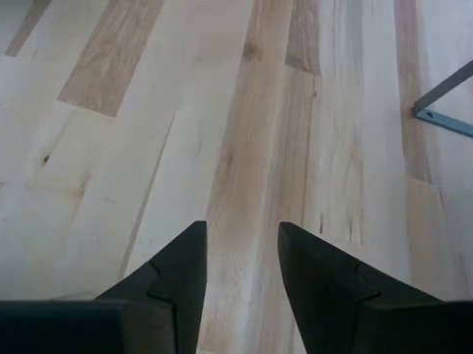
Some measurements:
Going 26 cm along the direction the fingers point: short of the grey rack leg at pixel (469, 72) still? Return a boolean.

false

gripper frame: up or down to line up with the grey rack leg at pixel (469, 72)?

In the gripper's own frame, pointing straight at the grey rack leg at pixel (469, 72) requires the gripper to move up.

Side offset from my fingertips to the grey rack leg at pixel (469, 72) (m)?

With respect to the gripper tips, the lateral displacement of the grey rack leg at pixel (469, 72) is 0.211 m to the right.

